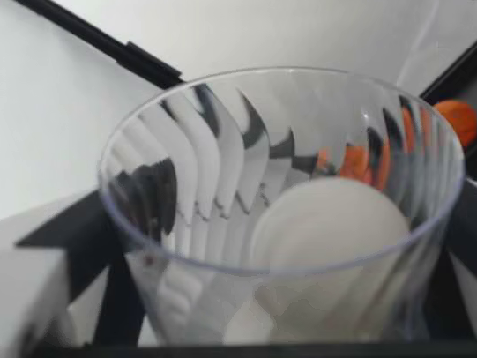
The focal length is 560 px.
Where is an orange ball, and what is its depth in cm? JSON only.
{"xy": [457, 111], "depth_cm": 67.4}
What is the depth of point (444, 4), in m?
0.91
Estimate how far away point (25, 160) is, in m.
0.79
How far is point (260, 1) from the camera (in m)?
0.85
